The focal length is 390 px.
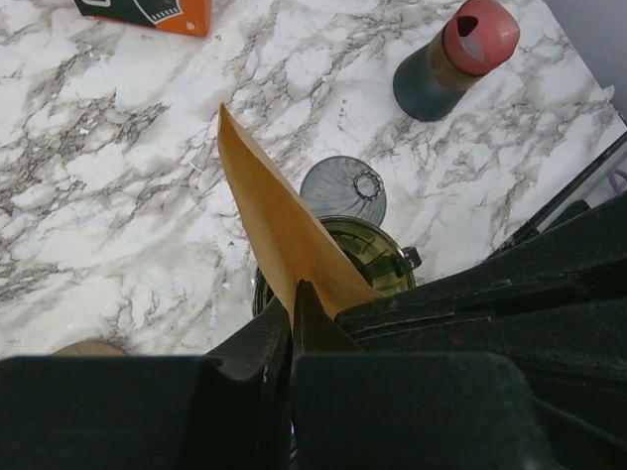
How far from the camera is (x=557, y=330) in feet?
0.229

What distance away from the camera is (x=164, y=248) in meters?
0.420

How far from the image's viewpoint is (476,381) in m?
0.032

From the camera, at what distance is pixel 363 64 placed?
0.500 metres

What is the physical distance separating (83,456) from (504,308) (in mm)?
78

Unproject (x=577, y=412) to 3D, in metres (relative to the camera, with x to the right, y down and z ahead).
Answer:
(0.056, 0.038, 0.081)

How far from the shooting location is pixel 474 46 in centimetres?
39.4

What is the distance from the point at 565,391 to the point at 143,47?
0.497 metres

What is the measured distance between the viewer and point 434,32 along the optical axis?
20.90 inches

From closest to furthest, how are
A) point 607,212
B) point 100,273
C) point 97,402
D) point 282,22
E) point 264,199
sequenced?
point 97,402 < point 607,212 < point 264,199 < point 100,273 < point 282,22

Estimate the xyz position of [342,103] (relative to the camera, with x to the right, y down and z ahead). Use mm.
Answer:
(37, -164, 487)

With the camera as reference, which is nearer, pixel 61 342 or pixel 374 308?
pixel 374 308

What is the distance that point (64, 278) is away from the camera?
395 mm

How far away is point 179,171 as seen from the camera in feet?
1.418

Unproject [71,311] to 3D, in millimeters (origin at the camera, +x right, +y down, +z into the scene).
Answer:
(-246, 78, 393)

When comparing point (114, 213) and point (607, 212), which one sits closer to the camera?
point (607, 212)

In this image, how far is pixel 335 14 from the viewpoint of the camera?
0.499 metres

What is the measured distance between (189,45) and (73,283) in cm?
29.3

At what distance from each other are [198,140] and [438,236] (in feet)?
1.037

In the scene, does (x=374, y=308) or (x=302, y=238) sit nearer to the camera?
(x=374, y=308)

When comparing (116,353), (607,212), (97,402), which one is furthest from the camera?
(116,353)

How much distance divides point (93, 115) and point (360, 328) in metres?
0.426

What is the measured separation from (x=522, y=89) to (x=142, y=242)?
549mm
